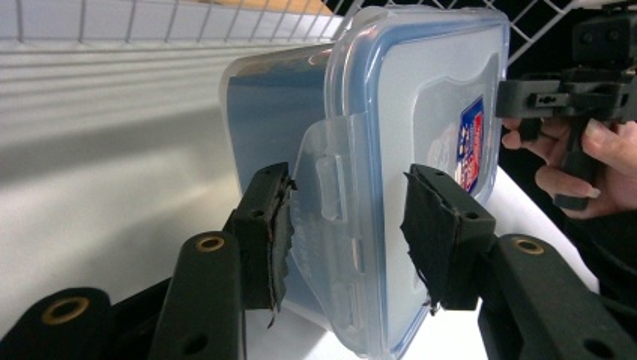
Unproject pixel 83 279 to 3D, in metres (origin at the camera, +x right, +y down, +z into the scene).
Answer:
(-0.088, 0.037, 0.122)

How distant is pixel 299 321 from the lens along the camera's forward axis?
0.559 feet

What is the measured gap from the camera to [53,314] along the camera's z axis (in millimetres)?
54

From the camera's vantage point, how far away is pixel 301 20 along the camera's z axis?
30.8 centimetres

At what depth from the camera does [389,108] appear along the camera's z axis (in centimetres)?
9.4

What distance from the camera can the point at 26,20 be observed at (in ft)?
0.541

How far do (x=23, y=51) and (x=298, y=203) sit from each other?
168mm

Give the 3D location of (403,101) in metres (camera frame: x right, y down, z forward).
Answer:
(0.026, -0.025, 0.102)

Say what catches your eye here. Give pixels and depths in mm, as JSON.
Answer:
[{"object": "side latch", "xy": [331, 186], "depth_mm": 92}]

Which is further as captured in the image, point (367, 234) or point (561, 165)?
point (561, 165)

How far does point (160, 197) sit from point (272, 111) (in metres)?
0.086

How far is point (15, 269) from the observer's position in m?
0.113

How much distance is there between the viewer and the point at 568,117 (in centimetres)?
24.1

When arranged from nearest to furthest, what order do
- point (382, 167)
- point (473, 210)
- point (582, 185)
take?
point (473, 210)
point (382, 167)
point (582, 185)

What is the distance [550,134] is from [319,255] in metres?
0.246

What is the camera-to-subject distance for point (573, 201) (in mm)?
263

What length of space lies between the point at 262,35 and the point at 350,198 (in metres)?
0.245

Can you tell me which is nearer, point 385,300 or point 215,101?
point 385,300
